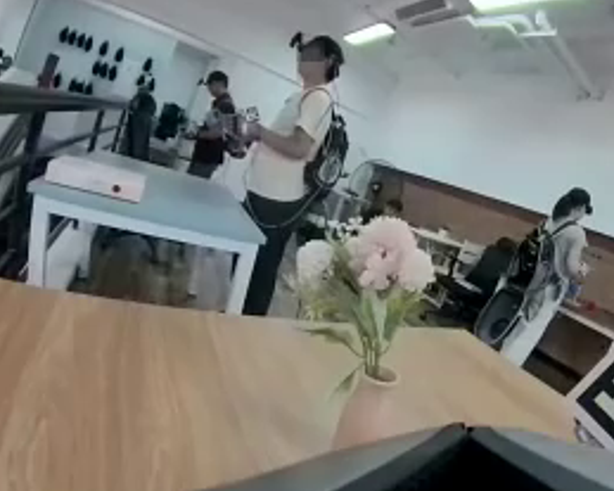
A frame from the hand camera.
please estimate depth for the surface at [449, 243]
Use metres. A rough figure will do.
Around 3.71 metres.
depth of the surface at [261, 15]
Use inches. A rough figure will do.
Close to 205 inches.
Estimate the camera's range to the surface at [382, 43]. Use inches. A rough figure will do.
I'd estimate 217 inches.
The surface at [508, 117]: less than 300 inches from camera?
Yes
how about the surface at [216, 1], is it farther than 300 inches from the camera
No
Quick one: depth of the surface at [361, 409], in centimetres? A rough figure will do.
Estimated at 38 centimetres.
